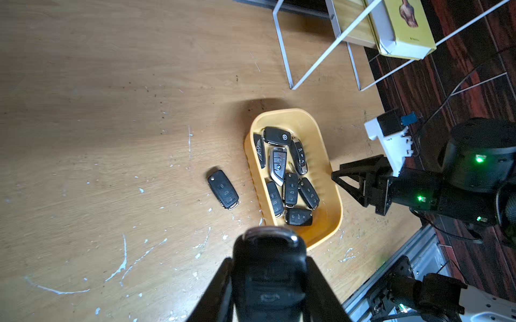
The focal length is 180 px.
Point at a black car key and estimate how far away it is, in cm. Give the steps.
Pixel: (223, 189)
Edge pixels: (212, 173), (234, 207)
Size in the image = sqrt((234 - 212)^2 + (207 - 173)^2) = 40 px
Actual size ≈ 6.9 cm
Distance = focal length * actual size / size in the image = 180 * 6.9 / 40 = 31.1 cm
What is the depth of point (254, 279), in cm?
7.1
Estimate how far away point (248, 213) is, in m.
0.352
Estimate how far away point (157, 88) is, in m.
0.319
